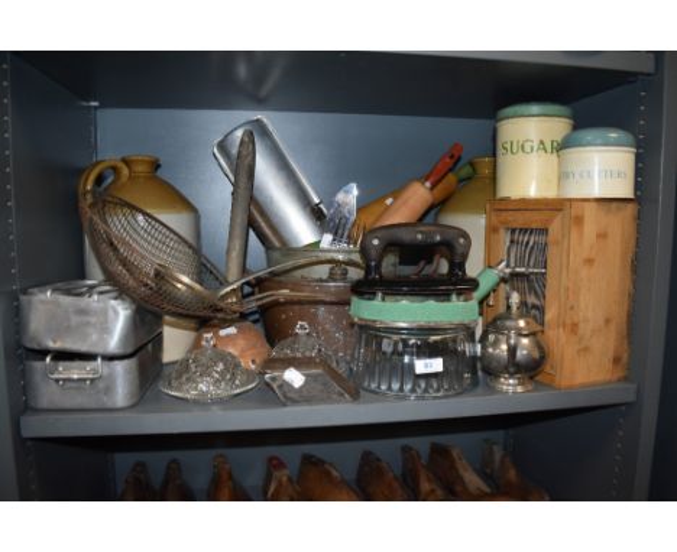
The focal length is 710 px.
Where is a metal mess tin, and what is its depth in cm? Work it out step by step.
Position in the image: (84, 320)
Edge pixels: (20, 312), (161, 327)
Size in pixels = √((161 - 20)² + (327 - 312)²) = 142 px
True size ≈ 23.0 cm
Distance = focal length × true size / size in pixels = 710 × 23.0 / 142 = 115.0 cm
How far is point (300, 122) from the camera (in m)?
1.670
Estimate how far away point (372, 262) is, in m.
1.264
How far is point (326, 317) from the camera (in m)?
1.363
